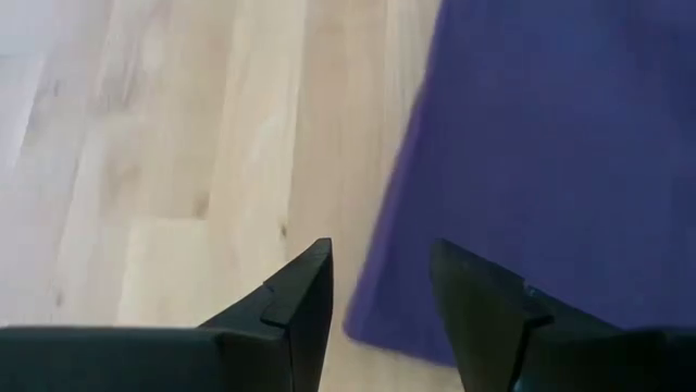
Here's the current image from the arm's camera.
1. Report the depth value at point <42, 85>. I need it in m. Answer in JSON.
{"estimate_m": 0.242}
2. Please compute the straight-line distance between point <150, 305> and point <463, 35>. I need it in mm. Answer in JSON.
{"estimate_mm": 224}
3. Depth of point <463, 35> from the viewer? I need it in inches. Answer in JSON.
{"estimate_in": 7.5}
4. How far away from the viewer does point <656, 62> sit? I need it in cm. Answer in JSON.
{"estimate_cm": 16.8}
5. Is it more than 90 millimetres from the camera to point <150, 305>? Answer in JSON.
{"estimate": true}
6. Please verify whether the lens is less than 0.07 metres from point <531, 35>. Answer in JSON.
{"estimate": false}
